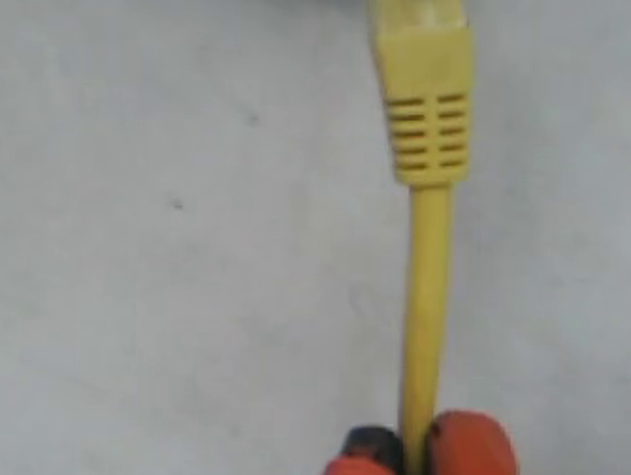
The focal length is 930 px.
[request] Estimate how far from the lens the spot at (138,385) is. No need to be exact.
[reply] about 6 in
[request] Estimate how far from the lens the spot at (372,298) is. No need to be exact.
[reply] about 6 in
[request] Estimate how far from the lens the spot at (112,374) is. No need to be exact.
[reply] about 6 in
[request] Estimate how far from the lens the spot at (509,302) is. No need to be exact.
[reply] about 6 in
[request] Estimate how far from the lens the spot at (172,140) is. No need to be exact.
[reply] about 6 in
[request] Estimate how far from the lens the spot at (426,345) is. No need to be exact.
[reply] about 5 in
